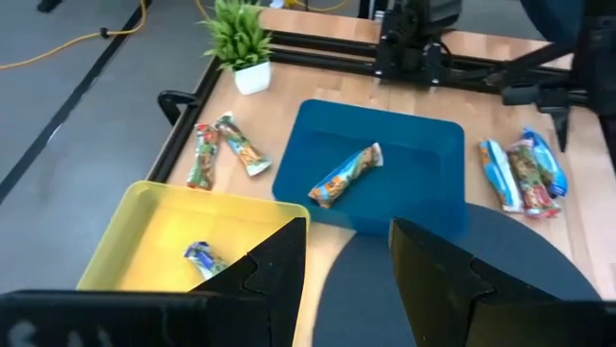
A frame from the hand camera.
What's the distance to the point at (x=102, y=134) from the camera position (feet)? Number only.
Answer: 5.4
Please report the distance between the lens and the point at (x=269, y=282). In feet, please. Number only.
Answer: 0.2
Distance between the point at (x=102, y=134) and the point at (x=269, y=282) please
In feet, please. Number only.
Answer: 6.4
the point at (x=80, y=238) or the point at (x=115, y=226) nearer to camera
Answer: point at (x=115, y=226)
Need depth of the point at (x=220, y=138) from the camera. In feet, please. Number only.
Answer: 1.8
